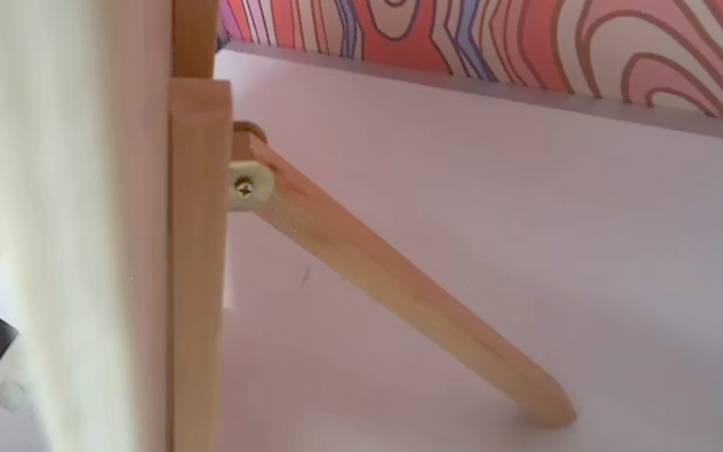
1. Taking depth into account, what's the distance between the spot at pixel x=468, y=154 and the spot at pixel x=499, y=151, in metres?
0.021 m
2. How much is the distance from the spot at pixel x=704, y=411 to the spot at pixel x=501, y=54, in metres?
0.299 m
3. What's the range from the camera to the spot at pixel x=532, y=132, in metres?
0.475 m
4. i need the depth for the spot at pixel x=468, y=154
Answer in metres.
0.473 m
